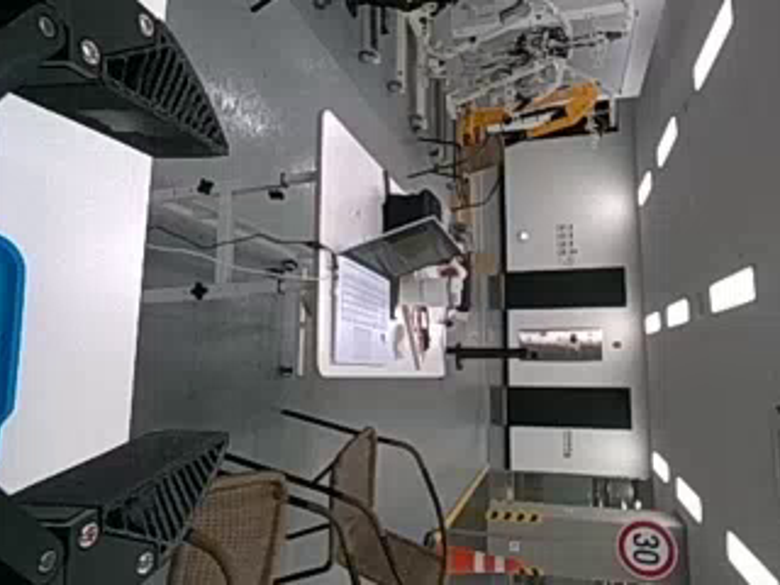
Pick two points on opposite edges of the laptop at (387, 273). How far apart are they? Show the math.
True span ≈ 36.4 cm
Opposite edges: (334, 355), (425, 216)
Span in the image = √((425 - 334)² + (355 - 216)²) = 166 px
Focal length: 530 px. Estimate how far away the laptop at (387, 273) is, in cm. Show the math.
Depth = focal length × true span / span in the image = 530 × 36.4 / 166 = 116.2 cm
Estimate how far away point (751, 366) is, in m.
4.379
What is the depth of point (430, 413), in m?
4.901
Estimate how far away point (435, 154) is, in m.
5.233
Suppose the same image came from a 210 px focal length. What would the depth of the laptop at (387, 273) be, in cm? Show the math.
Depth = focal length × true span / span in the image = 210 × 36.4 / 166 = 46.0 cm
